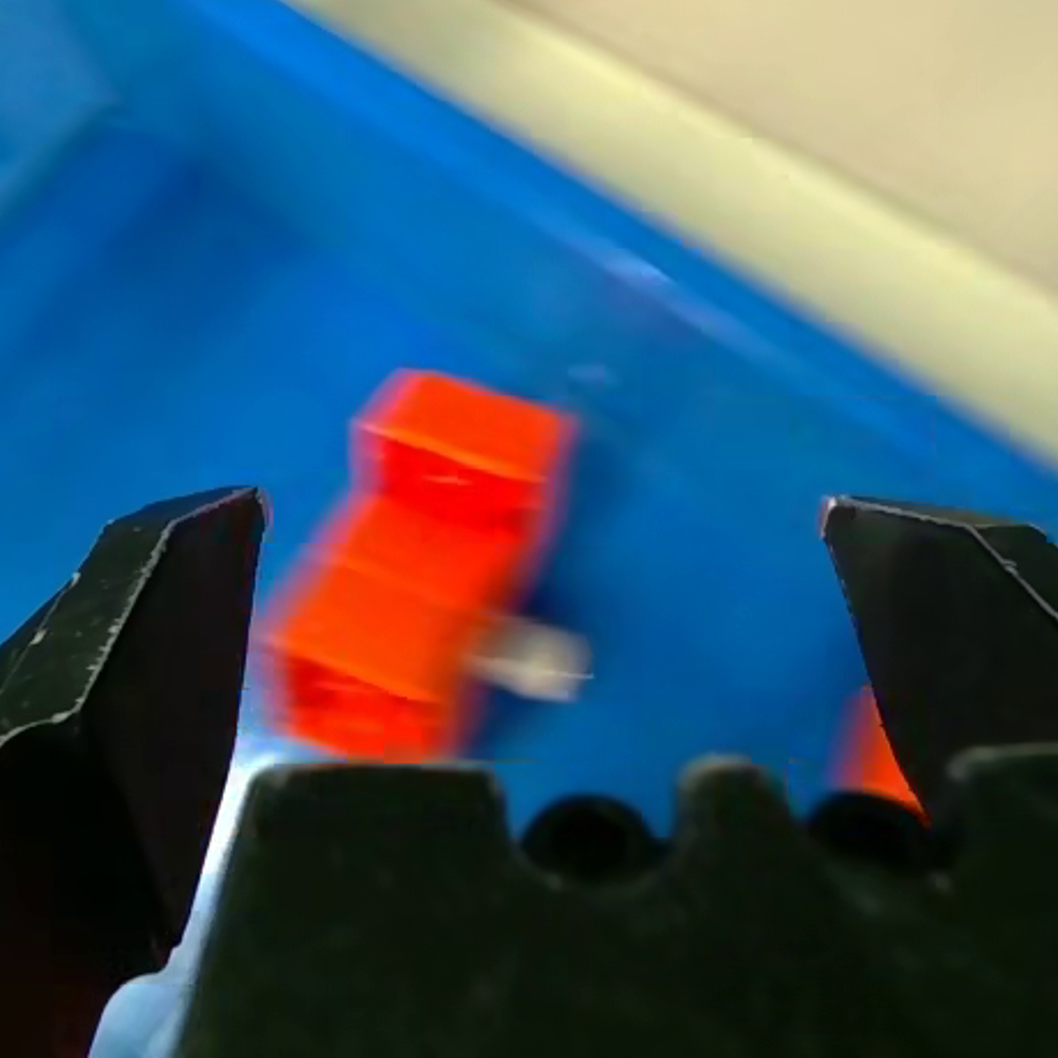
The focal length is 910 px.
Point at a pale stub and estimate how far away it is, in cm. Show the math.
Pixel: (537, 663)
Opposite edges: (521, 695), (544, 627)
Span in pixels = √((544 - 521)² + (695 - 627)²) = 72 px
Physical span ≈ 1.3 cm
Depth = focal length · physical span / span in pixels = 910 · 1.3 / 72 = 16.4 cm
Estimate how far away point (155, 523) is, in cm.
7.6
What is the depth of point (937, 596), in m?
0.080
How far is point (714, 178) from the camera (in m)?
0.207
